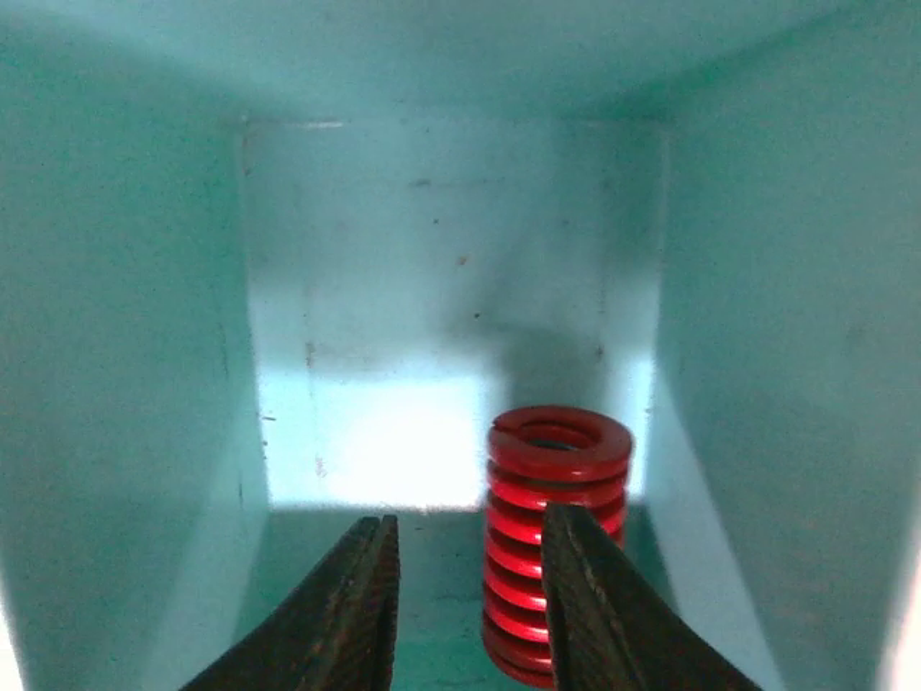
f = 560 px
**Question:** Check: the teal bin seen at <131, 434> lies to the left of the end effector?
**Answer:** yes

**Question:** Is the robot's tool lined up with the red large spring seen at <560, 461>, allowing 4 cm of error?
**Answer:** yes

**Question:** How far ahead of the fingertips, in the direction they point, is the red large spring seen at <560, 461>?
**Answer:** around 1.5 cm

